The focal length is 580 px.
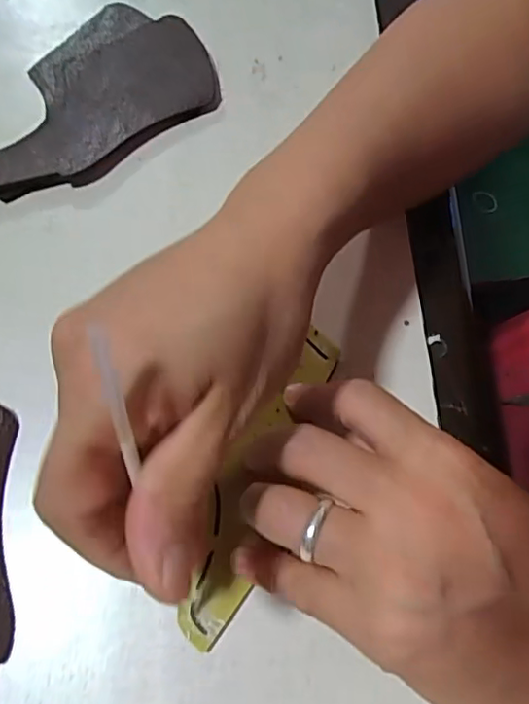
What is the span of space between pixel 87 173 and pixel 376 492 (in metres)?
0.227

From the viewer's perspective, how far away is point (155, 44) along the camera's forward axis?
0.345 metres

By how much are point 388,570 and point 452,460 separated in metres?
0.044

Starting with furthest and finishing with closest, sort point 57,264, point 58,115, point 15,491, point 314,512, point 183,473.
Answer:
1. point 58,115
2. point 57,264
3. point 15,491
4. point 314,512
5. point 183,473

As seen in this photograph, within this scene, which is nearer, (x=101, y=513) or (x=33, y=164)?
(x=101, y=513)

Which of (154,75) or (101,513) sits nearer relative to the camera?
(101,513)

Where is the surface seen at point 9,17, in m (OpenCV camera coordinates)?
(-0.160, -0.210, 0.366)

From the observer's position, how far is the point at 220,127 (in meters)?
0.329

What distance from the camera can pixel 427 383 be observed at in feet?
0.862

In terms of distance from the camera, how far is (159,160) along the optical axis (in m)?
0.319

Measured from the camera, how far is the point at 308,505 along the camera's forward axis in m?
0.194

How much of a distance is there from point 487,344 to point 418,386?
126 mm

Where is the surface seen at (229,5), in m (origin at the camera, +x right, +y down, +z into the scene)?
(-0.021, -0.219, 0.361)

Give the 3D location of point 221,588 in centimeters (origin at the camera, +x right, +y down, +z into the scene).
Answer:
(-1.7, 9.3, 22.9)

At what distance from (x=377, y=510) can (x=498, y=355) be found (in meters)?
0.204

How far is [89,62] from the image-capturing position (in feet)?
1.108

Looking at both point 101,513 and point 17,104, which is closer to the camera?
point 101,513

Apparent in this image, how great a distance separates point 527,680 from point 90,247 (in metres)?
0.258

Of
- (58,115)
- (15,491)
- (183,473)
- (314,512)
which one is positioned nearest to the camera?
(183,473)

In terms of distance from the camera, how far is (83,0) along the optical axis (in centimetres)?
36.8

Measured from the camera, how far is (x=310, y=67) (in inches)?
13.62

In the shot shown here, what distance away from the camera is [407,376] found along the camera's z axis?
0.863ft

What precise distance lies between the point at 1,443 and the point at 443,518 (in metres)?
0.185
